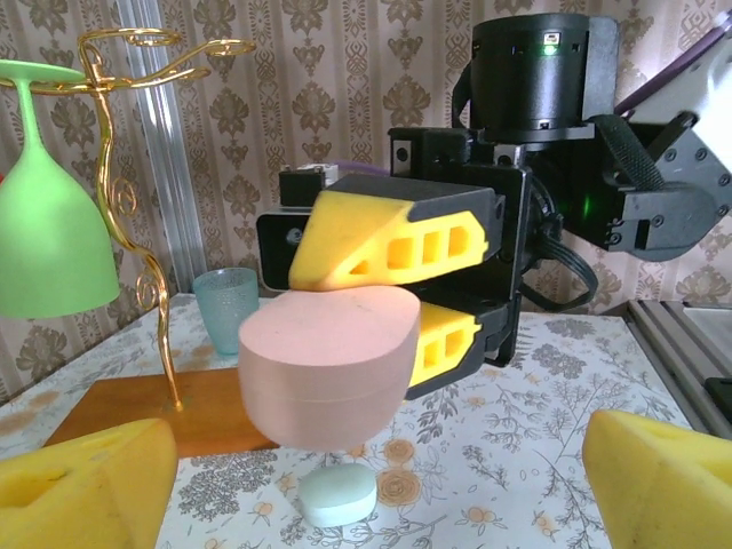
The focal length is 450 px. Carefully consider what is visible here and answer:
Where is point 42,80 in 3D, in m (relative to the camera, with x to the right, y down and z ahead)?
(-0.226, -0.135, 0.305)

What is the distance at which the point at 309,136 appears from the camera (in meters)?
0.686

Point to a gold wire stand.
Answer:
(116, 206)

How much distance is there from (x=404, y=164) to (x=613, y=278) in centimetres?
57.9

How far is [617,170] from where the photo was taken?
22.9 cm

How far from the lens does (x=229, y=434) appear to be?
40.8 centimetres

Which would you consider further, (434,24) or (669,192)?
(434,24)

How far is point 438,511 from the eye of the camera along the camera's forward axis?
0.336 metres

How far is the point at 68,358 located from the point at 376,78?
0.570m

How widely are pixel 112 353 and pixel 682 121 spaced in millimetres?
646

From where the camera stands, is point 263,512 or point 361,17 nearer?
point 263,512

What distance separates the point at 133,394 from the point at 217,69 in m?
0.492

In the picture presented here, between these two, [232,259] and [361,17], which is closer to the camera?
[361,17]

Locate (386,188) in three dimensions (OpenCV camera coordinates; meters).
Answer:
(0.005, -0.028, 0.145)

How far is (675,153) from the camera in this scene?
0.227 m

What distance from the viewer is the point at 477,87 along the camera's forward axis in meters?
0.229

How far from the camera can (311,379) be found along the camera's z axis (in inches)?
3.53

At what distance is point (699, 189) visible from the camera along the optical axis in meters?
0.227
